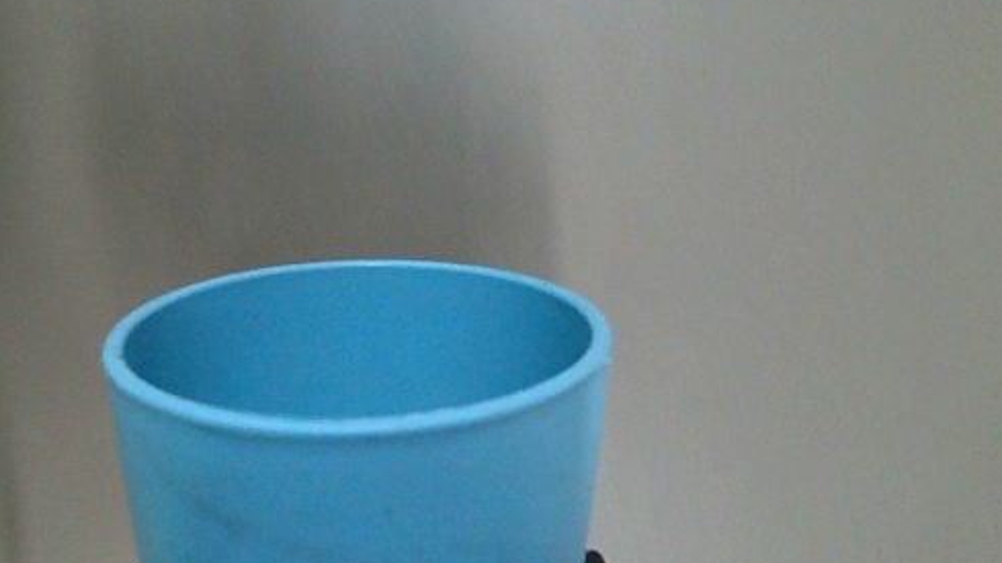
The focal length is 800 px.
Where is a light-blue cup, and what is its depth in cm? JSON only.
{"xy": [357, 441], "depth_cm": 10.0}
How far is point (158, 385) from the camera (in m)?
0.137
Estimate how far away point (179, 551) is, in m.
0.111
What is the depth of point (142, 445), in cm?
10.9
